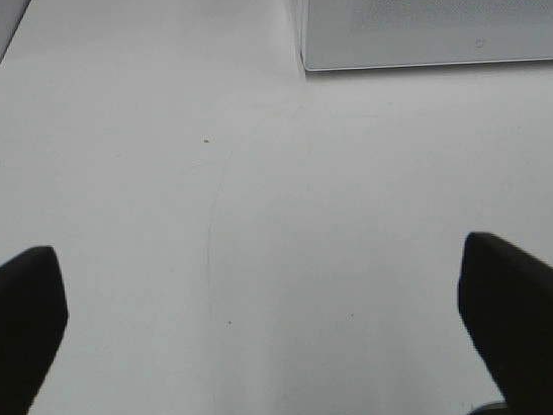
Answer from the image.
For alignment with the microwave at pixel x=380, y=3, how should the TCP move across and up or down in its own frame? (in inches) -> 4.7 in right / 1.7 in up.
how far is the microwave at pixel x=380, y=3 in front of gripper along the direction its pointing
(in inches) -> Approx. 15.7 in.
